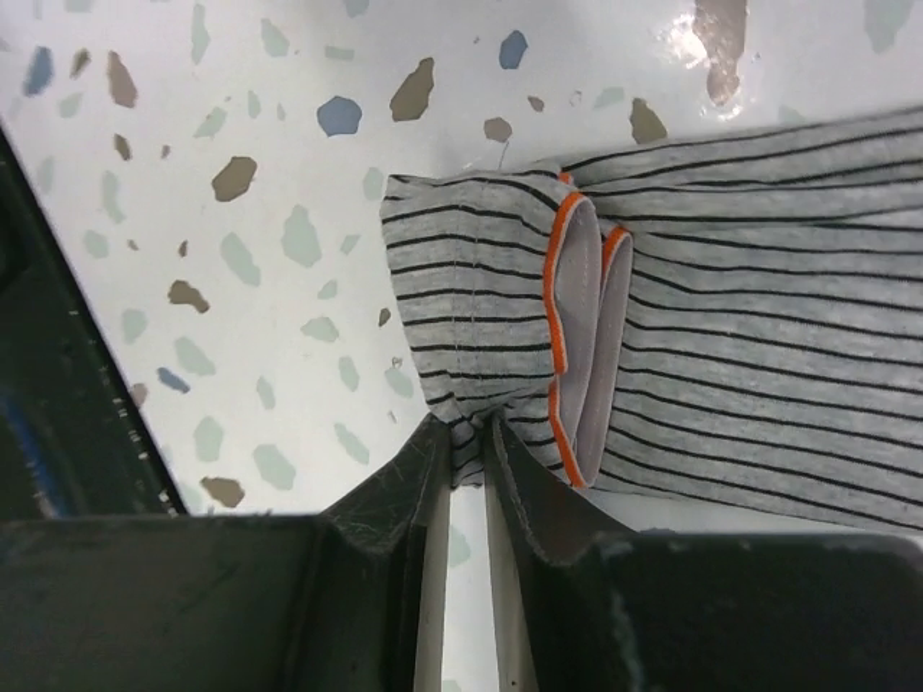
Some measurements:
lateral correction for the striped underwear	Right: 5.5 centimeters
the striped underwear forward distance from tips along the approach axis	1.7 centimeters
